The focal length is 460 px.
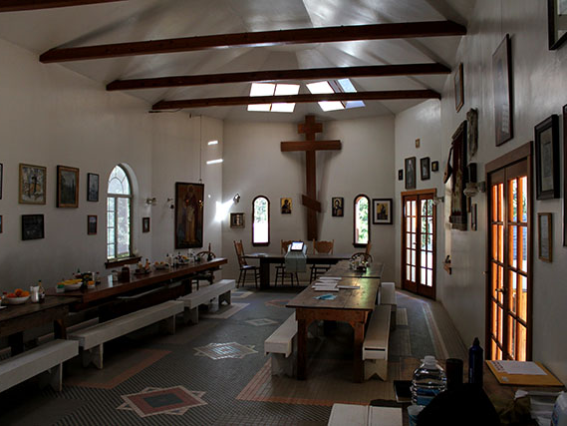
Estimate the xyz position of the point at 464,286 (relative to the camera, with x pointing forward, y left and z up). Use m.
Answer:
(6.71, -2.64, -1.07)

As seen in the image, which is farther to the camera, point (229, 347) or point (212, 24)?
point (212, 24)

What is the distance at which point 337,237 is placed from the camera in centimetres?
1340

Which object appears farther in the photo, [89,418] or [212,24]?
[212,24]

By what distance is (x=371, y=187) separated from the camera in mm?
13047

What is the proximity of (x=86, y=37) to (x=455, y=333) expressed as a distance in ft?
24.9

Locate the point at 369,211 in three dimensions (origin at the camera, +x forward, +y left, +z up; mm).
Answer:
(13032, -2418, 56)

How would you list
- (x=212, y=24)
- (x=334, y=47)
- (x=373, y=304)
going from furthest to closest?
(x=334, y=47), (x=212, y=24), (x=373, y=304)

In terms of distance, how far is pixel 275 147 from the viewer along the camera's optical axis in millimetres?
13816

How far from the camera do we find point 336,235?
13.4 meters

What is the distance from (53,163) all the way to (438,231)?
7.80 metres

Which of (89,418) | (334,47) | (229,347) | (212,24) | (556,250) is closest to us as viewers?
(556,250)

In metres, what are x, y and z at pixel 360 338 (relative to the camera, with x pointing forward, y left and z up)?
(5.37, -0.89, -1.46)

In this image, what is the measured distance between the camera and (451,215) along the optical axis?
7544 mm

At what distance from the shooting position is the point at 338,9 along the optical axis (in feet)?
25.7

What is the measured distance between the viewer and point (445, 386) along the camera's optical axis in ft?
8.12

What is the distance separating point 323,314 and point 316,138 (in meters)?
9.01

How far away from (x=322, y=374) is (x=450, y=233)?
4.18m

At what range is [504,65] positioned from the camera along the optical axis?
160 inches

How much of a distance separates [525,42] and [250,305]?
25.3 feet

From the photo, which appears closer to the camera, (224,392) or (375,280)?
(224,392)

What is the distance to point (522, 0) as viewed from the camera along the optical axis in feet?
11.3

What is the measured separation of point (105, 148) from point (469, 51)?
674 centimetres
